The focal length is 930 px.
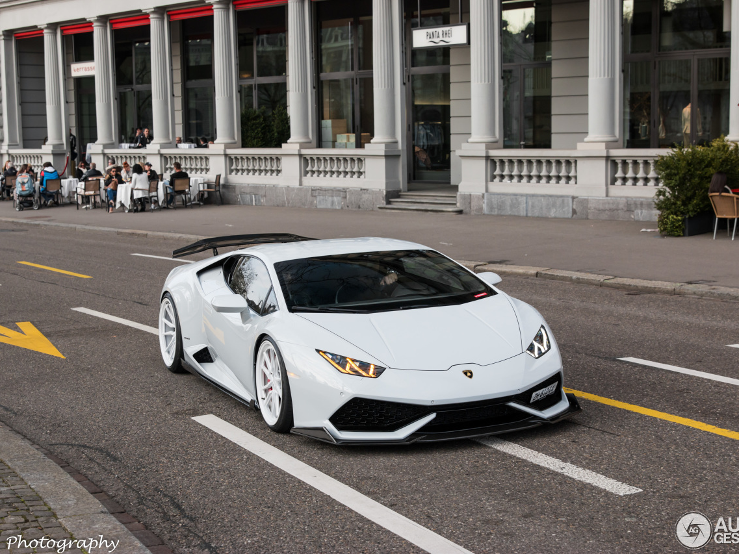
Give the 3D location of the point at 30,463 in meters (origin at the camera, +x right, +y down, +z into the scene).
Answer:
(-2.04, 1.13, 5.61)

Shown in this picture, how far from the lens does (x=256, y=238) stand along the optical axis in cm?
857

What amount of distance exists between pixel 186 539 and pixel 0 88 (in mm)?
39385

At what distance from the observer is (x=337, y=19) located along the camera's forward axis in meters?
30.8

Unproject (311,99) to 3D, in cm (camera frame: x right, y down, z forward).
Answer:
(-175, -536, 2819)

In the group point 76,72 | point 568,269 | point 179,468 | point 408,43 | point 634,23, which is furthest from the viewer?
point 76,72

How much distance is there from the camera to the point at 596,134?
69.6ft

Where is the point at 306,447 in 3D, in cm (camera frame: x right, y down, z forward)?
(-41, 110, 603)

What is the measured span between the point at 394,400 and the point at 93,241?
1706 centimetres

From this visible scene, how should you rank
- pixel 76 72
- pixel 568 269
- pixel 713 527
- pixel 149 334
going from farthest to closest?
pixel 76 72 > pixel 568 269 > pixel 149 334 > pixel 713 527

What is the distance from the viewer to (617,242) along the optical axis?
1676 centimetres

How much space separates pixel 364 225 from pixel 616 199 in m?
5.66

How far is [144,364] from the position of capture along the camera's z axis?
8.63m

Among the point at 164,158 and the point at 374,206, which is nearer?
the point at 374,206

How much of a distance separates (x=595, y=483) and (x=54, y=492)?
2.96 m

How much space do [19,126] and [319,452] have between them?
38.1m

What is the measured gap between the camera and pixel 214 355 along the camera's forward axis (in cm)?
746

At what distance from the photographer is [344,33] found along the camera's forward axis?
30803 millimetres

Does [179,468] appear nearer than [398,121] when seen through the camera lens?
Yes

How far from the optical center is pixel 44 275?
1526cm

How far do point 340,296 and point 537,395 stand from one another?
156cm

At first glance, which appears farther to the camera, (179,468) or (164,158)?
(164,158)

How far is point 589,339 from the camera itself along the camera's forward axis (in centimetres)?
925
